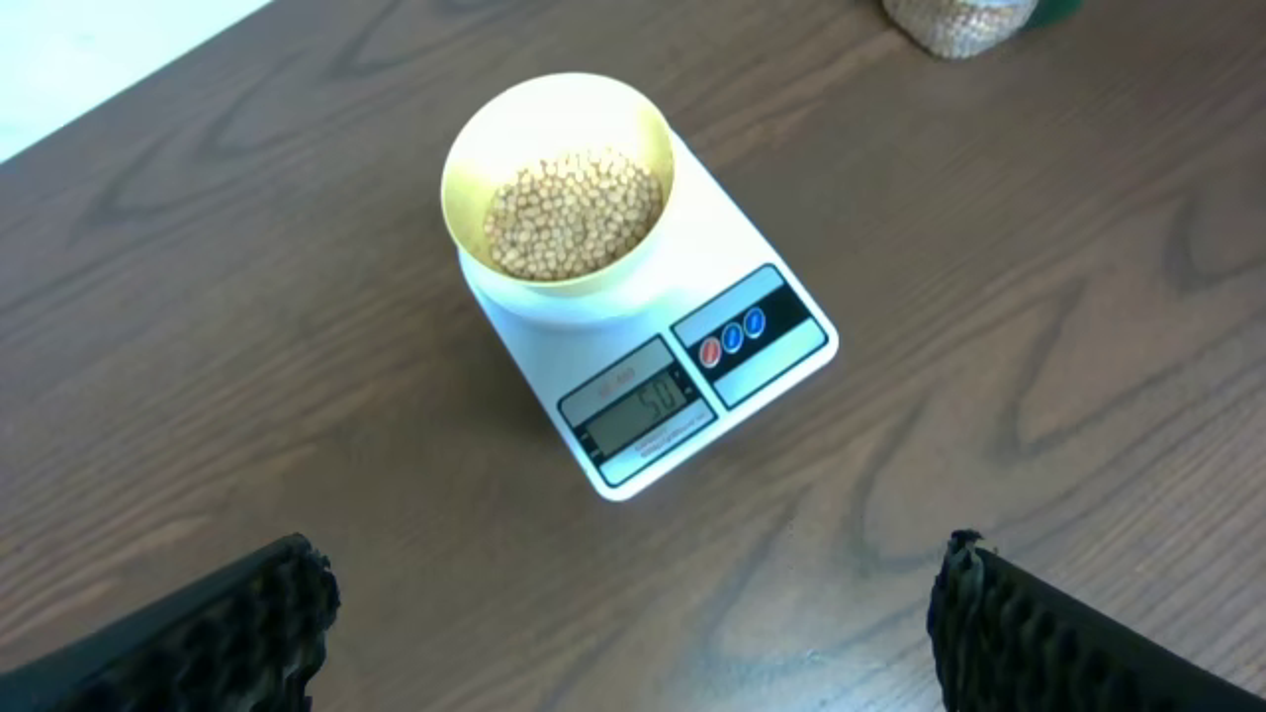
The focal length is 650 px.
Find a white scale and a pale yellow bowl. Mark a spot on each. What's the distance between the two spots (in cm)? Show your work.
White scale: at (647, 378), depth: about 34.0 cm
Pale yellow bowl: at (568, 111), depth: about 34.3 cm
Offset in the image plane: about 14.9 cm
Depth offset = 34.3 - 34.0 = 0.3 cm
Straight-line distance = sqrt(offset in the image plane^2 + depth offset^2) = sqrt(14.9^2 + 0.3^2) = 14.9 cm
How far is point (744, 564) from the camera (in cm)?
32.3
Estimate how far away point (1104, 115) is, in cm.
38.0
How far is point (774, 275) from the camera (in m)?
0.349
